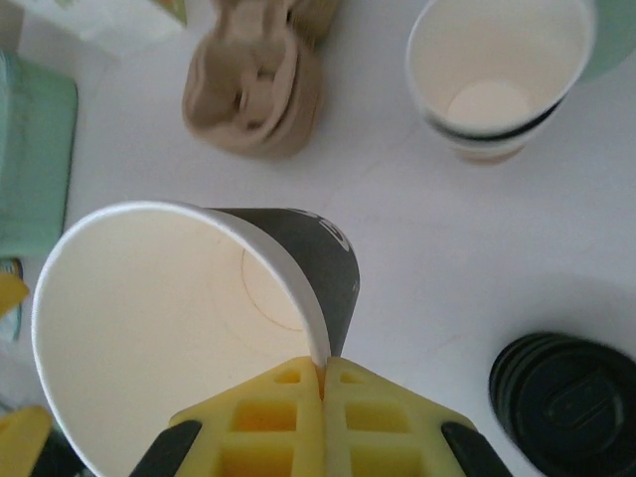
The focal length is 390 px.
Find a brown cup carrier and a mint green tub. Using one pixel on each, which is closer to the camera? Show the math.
Brown cup carrier: pixel (252, 96), depth ≈ 35.6 cm
Mint green tub: pixel (38, 98), depth ≈ 47.9 cm
Comparison: 35.6 < 47.9
Closer: brown cup carrier
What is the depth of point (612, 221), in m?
0.28
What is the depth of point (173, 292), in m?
0.15
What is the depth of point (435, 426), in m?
0.06
